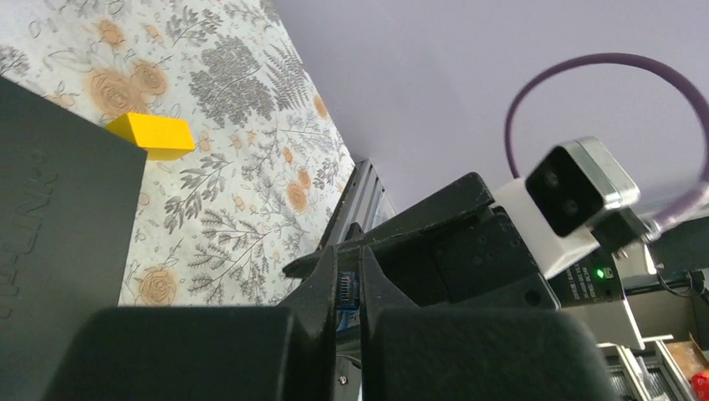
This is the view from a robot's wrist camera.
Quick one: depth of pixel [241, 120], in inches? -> About 15.3 inches.
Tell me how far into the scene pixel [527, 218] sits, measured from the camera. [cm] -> Estimated at 21.1 centimetres.
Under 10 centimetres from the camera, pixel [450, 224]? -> No.
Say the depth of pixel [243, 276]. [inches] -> Approximately 12.6 inches.
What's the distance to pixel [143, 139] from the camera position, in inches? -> Close to 9.5 inches.
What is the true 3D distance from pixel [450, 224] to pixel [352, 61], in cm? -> That's roughly 51.3 centimetres.
